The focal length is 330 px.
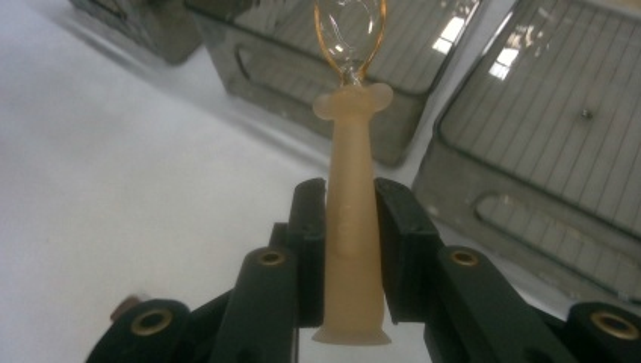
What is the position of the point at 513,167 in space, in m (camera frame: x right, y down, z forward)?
(0.130, -0.010, 0.218)

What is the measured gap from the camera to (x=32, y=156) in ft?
0.795

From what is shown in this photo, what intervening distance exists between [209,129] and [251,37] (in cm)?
9.1

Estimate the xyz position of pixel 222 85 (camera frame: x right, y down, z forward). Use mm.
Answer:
(-74, -75, 253)

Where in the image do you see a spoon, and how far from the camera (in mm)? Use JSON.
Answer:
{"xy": [353, 188], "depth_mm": 83}

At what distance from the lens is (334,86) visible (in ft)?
0.570

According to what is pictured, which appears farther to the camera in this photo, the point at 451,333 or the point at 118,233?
the point at 118,233

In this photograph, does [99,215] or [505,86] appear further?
[505,86]

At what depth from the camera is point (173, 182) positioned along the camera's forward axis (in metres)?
0.228

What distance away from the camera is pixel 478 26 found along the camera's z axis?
0.901ft

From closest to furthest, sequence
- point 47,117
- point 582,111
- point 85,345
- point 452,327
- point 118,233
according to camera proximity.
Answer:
point 452,327 < point 85,345 < point 118,233 < point 582,111 < point 47,117

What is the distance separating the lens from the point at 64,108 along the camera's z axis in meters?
0.261

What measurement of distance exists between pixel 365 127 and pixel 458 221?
119 mm

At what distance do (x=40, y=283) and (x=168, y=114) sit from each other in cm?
13.8

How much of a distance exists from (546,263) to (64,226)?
0.291 m

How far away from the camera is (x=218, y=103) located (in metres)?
0.255

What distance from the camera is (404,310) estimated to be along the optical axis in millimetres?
74

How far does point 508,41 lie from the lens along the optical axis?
0.267 m
